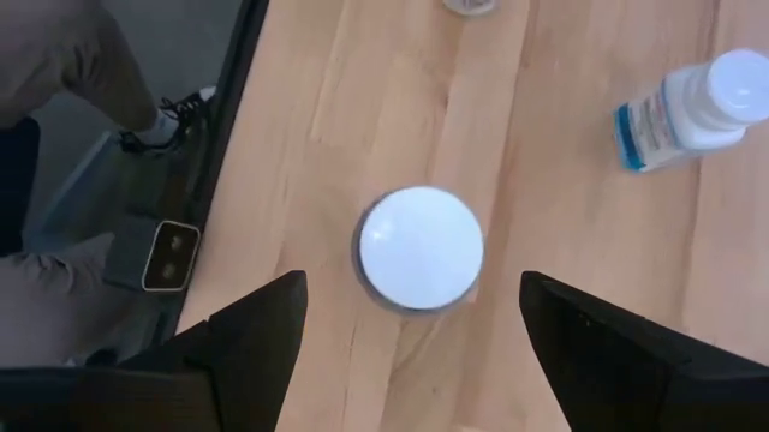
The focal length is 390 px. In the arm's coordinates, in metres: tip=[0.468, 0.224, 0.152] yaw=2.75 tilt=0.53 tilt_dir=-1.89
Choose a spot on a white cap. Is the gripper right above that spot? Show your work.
White cap: at (421, 247)
Where the gripper would land: (413, 284)
Offset right in the picture ≈ 0.004 m
Offset up in the picture ≈ 0.015 m
Picture right, in the arm's axes = (cos(yaw), sin(yaw)) = (cos(2.75), sin(2.75)) = (-0.924, 0.382)
Picture up, in the arm's axes = (-sin(yaw), cos(yaw)) = (-0.382, -0.924)
Move = offset right · picture right + offset up · picture up = 0.004 · (-0.924, 0.382) + 0.015 · (-0.382, -0.924) = (-0.009, -0.012) m
Target = tip + move = (0.468, 0.224) + (-0.009, -0.012) = (0.459, 0.212) m
Length of the move = √((-0.009)² + (-0.012)²) = 0.015 m
Lined up (within 0.02 m)? 0.015 < 0.02, so yes
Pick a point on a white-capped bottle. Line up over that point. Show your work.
White-capped bottle: at (690, 120)
Where the gripper would land: (413, 284)
Offset right in the picture ≈ 0.154 m
Offset up in the picture ≈ 0.090 m
Picture right, in the arm's axes = (cos(yaw), sin(yaw)) = (cos(2.75), sin(2.75)) = (-0.924, 0.382)
Picture up, in the arm's axes = (-sin(yaw), cos(yaw)) = (-0.382, -0.924)
Move = offset right · picture right + offset up · picture up = 0.154 · (-0.924, 0.382) + 0.090 · (-0.382, -0.924) = (-0.177, -0.024) m
Target = tip + move = (0.468, 0.224) + (-0.177, -0.024) = (0.291, 0.200) m
Length of the move = √((-0.177)² + (-0.024)²) = 0.179 m
Lined up to begin with (within 0.02 m)? 0.179 ≥ 0.02, so no
